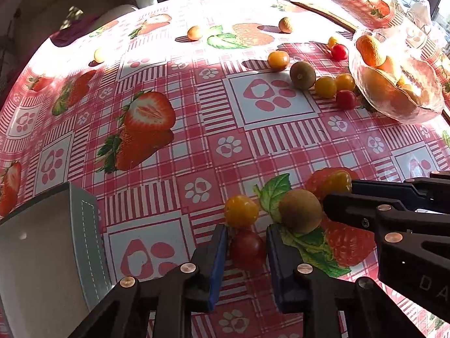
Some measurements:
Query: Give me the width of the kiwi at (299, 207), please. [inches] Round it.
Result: 1in
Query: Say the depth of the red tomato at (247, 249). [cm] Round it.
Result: 11cm
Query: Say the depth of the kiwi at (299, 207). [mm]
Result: 117mm
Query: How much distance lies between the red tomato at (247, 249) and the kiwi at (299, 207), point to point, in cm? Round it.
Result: 4cm
